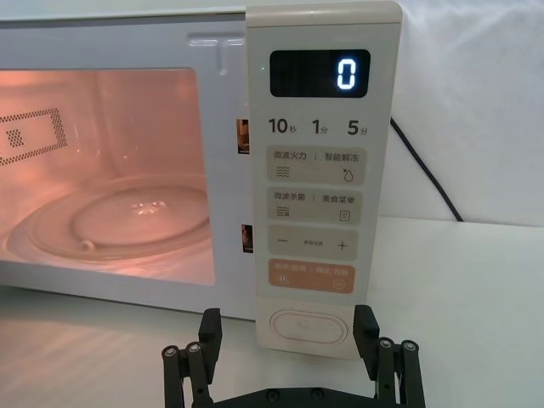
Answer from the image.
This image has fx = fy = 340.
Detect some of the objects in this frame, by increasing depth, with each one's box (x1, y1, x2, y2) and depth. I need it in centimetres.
white microwave oven: [0, 0, 402, 356]; 22.8 cm
round glass turntable plate: [28, 175, 210, 261]; 38.9 cm
black power cord: [390, 117, 464, 222]; 45.6 cm

